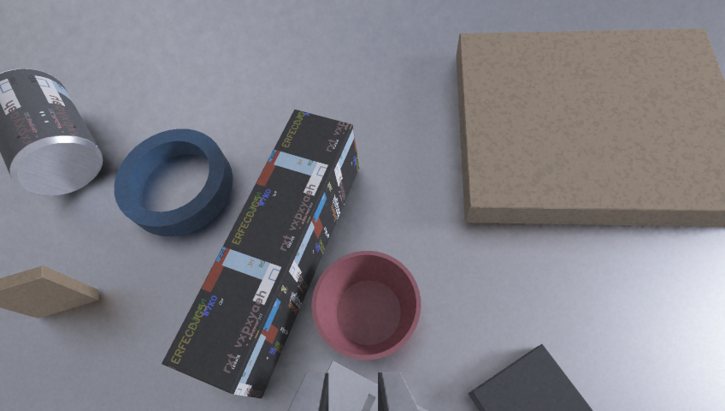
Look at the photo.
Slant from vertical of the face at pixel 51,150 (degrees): 0°
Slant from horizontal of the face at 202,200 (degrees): 1°
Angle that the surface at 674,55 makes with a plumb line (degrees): 90°
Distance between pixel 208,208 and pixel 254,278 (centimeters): 12 centimeters
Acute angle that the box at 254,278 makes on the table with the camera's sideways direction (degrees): 70°
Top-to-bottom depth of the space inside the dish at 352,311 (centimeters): 3 centimeters
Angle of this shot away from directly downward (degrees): 26°
